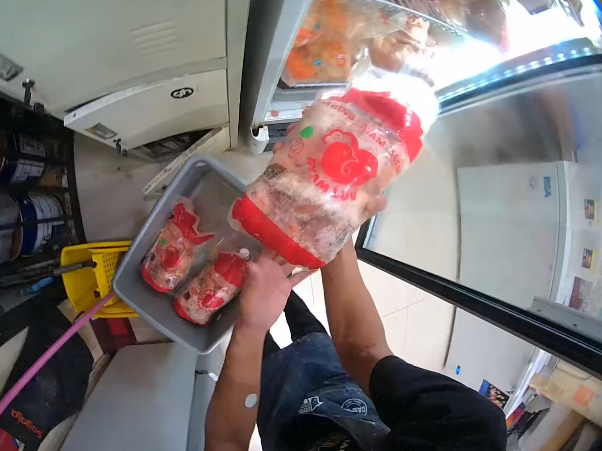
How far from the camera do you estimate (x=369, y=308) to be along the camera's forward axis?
352mm

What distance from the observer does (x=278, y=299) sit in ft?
1.104

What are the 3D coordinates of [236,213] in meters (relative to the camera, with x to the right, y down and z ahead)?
(-0.067, -0.012, 0.253)

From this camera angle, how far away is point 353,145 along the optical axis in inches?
9.49

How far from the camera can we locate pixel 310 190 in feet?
0.761

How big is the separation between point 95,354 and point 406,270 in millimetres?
1171

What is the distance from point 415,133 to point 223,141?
0.661 meters

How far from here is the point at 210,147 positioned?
0.720m

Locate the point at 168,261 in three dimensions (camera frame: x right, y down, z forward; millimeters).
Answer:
(-349, 97, 584)

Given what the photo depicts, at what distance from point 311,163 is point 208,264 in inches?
20.33

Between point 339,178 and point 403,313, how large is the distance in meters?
1.340

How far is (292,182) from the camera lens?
0.759 ft

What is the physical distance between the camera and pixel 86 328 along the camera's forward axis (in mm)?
686

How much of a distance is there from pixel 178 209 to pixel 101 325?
0.846m

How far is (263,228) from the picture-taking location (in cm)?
24.2

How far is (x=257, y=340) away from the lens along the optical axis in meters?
0.303

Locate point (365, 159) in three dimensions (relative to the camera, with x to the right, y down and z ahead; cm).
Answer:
(6.6, -6.6, 24.1)
